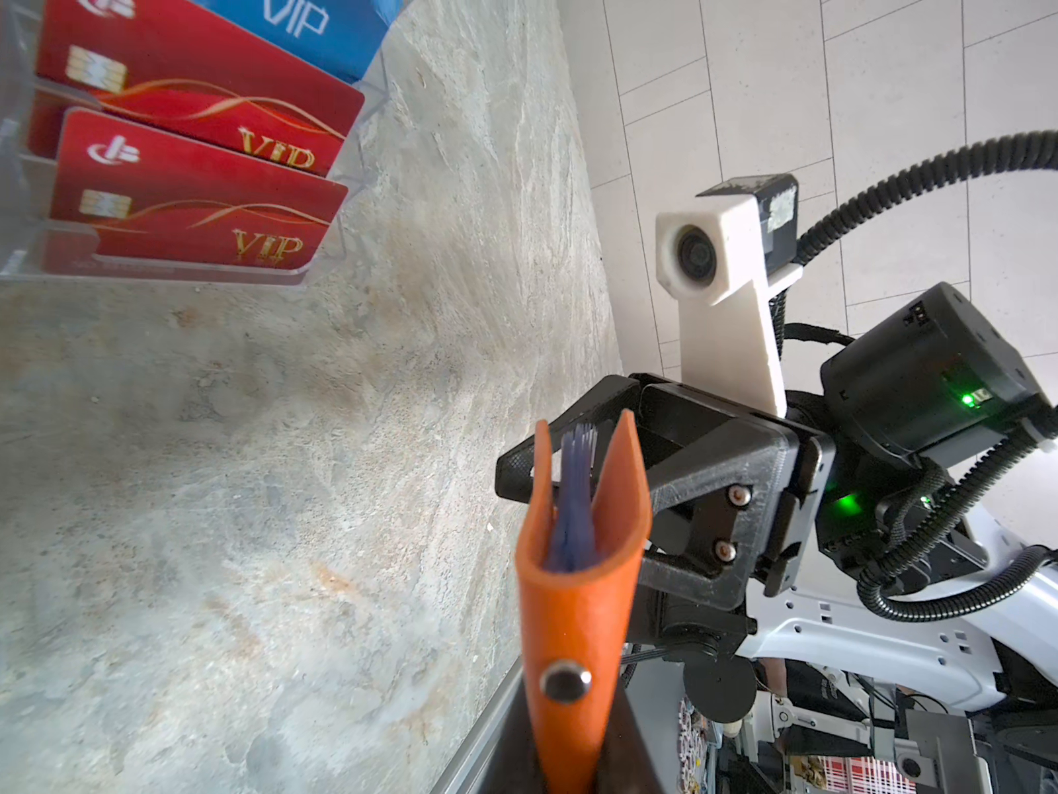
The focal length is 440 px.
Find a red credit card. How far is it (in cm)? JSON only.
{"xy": [178, 200], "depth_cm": 14.8}
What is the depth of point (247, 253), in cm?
18.2
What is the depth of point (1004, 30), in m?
0.482
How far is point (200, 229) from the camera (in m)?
0.161
